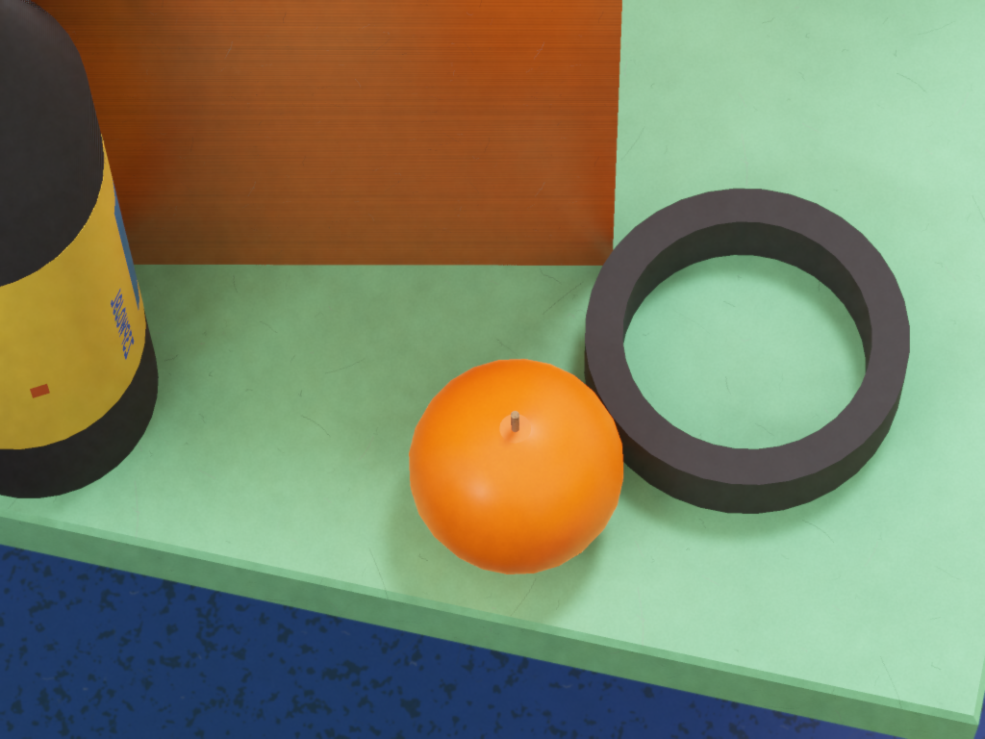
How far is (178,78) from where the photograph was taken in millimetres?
1030

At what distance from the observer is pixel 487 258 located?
113.7 cm

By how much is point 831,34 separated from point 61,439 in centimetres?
28.8

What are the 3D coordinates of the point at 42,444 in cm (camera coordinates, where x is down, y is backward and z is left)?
(2.2, -107.4, 13.3)

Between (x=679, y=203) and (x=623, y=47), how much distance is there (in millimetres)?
74

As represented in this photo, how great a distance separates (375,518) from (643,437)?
0.086 metres

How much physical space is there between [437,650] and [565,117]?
3.360 feet

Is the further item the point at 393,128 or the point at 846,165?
the point at 846,165

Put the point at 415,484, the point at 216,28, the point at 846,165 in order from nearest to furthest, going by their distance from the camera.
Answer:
the point at 216,28
the point at 415,484
the point at 846,165

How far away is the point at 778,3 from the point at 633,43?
50 mm

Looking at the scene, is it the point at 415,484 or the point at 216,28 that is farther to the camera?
the point at 415,484

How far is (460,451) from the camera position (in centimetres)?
105.6

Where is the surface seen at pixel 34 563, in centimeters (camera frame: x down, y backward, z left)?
(11.1, -207.0, 26.2)

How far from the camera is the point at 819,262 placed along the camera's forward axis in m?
1.127

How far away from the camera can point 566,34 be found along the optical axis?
1.004 meters

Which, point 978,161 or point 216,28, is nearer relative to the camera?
point 216,28

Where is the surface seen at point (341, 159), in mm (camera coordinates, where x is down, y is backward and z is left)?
(-62, -1075, 45)

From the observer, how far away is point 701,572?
1.099m

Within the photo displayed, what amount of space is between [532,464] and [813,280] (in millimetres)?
136

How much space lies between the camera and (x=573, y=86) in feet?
3.385

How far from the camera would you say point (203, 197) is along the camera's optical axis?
3.607 feet

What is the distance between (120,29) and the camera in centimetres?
100.4

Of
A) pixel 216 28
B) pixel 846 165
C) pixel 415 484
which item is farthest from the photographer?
pixel 846 165
